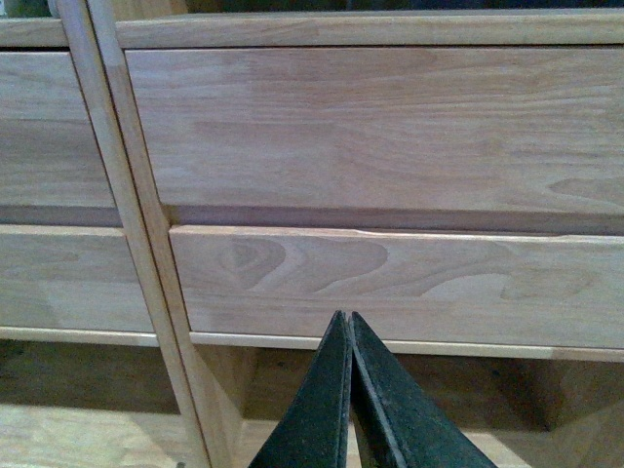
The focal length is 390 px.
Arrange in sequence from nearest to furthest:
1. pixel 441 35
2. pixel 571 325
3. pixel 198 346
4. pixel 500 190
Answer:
pixel 441 35, pixel 500 190, pixel 571 325, pixel 198 346

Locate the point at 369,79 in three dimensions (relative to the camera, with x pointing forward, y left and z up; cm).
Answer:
(28.6, -4.2, 11.7)

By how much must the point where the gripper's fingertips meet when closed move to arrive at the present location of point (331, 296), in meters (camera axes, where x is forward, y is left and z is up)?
(0.300, -0.012, -0.038)

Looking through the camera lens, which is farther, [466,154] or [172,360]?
[172,360]

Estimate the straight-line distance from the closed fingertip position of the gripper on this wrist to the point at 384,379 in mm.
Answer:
28

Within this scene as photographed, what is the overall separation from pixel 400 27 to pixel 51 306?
1.507 ft

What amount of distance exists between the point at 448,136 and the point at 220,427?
0.525 meters

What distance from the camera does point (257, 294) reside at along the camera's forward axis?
407 mm

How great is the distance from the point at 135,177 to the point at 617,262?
44.8 cm

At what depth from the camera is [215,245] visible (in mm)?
377

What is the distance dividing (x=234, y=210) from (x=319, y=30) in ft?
0.558

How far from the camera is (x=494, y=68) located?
0.276 meters

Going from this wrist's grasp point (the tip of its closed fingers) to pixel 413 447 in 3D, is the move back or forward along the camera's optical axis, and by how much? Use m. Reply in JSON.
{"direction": "back", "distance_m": 0.041}

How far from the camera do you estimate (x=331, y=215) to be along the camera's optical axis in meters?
0.359

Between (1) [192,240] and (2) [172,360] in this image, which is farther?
(2) [172,360]

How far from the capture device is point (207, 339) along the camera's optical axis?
1.465ft

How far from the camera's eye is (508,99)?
0.287 metres

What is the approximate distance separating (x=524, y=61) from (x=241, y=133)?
0.709ft

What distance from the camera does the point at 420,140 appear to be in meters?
0.308

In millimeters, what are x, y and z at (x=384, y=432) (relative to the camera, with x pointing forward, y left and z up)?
(67, -13, -34)

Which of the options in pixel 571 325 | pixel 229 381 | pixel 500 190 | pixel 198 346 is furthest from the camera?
pixel 229 381

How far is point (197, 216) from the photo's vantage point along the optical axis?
0.374 metres

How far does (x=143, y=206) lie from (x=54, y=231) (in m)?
0.111

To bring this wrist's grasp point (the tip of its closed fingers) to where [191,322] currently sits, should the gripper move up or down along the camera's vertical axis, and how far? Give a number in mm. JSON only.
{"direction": "down", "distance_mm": 72}

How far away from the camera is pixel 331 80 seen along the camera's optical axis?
289mm

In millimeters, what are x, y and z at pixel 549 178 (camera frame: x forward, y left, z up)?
(318, -196, 49)
